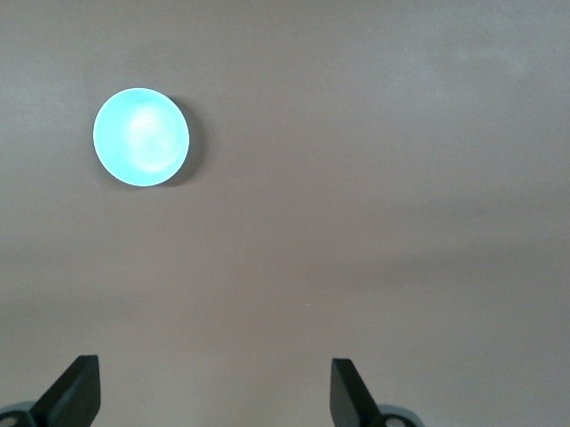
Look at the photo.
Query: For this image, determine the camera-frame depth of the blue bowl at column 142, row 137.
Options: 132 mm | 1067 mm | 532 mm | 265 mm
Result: 532 mm
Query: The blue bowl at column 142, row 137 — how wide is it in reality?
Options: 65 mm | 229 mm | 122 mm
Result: 122 mm
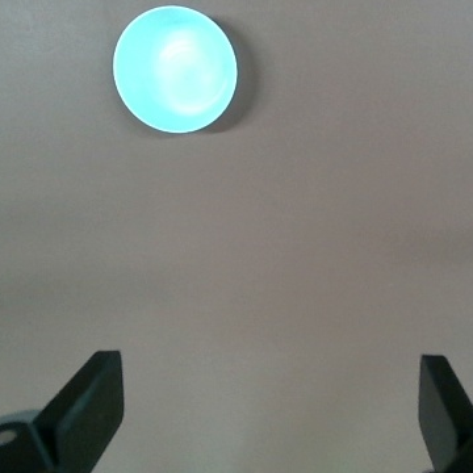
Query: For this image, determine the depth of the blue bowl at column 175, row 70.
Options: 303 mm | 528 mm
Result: 528 mm
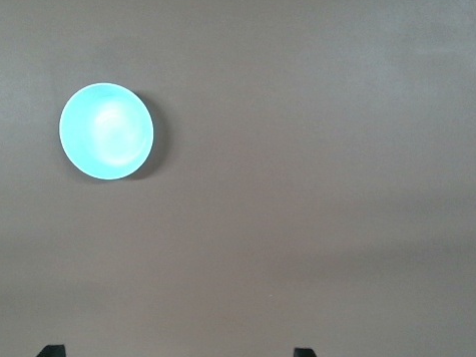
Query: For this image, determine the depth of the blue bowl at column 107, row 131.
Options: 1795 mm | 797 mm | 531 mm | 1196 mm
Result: 531 mm
